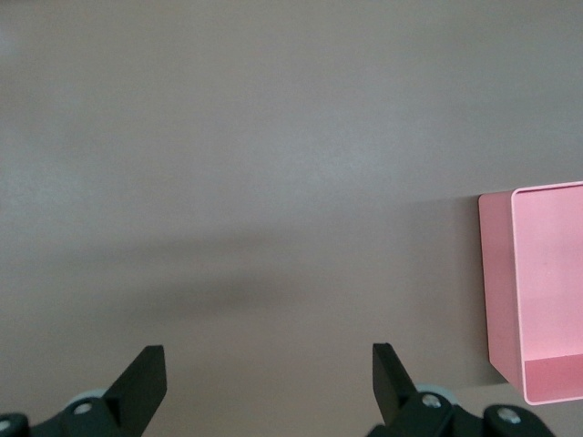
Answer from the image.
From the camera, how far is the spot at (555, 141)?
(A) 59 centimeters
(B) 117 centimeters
A
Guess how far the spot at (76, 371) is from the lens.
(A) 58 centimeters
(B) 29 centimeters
A
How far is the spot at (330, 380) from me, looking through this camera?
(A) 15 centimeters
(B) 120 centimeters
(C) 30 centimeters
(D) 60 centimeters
D
